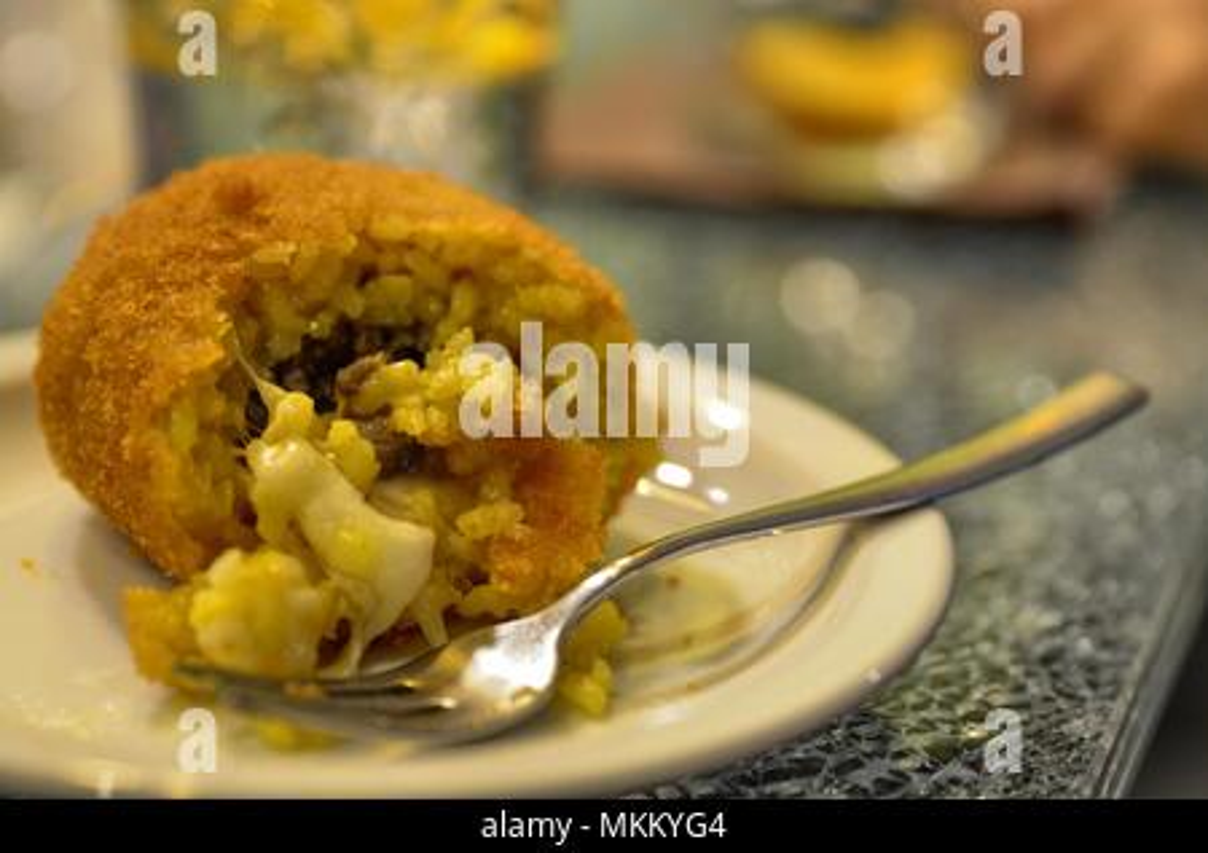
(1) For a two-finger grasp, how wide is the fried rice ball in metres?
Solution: 0.075 meters
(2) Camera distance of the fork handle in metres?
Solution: 0.399 meters
